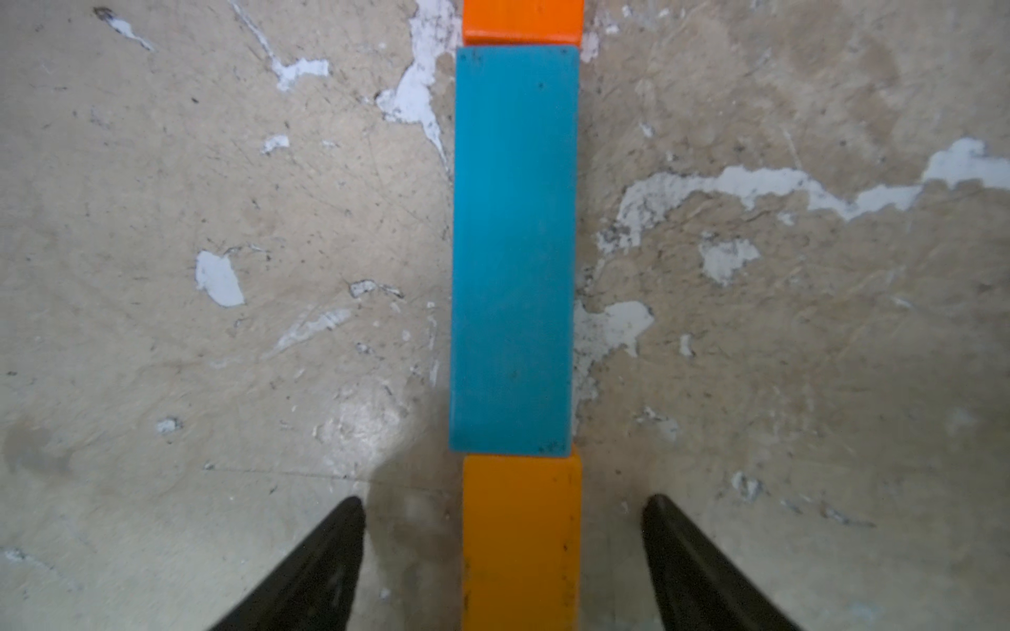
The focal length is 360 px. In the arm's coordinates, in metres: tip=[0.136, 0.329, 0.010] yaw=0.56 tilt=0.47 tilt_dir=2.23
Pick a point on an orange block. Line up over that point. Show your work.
Orange block: pixel (521, 494)
Where the gripper would land: (503, 517)
Error right in the picture ≈ 0.005 m
Error up in the picture ≈ 0.010 m
Picture right, in the arm's axes = (cos(yaw), sin(yaw)) = (cos(0.56), sin(0.56)) = (0.847, 0.531)
Picture up, in the arm's axes = (-sin(yaw), cos(yaw)) = (-0.531, 0.847)
Move = error right × picture right + error up × picture up = 0.005 × (0.847, 0.531) + 0.010 × (-0.531, 0.847) = (-0.001, 0.011) m
Target = tip + move = (0.136, 0.329) + (-0.001, 0.011) = (0.135, 0.340) m
Distance to move = √((-0.001)² + 0.011²) = 0.011 m
Lined up before moving (within 0.02 m)? 0.011 < 0.02, so yes
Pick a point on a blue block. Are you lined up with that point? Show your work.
Blue block: pixel (517, 84)
Where the gripper would land: (503, 517)
Error right in the picture ≈ 0.003 m
Error up in the picture ≈ 0.101 m
Picture right, in the arm's axes = (cos(yaw), sin(yaw)) = (cos(0.56), sin(0.56)) = (0.847, 0.531)
Picture up, in the arm's axes = (-sin(yaw), cos(yaw)) = (-0.531, 0.847)
Move = error right × picture right + error up × picture up = 0.003 × (0.847, 0.531) + 0.101 × (-0.531, 0.847) = (-0.051, 0.087) m
Target = tip + move = (0.136, 0.329) + (-0.051, 0.087) = (0.085, 0.416) m
Distance to move = √((-0.051)² + 0.087²) = 0.101 m
Lined up (within 0.02 m)? 0.101 ≥ 0.02, so no
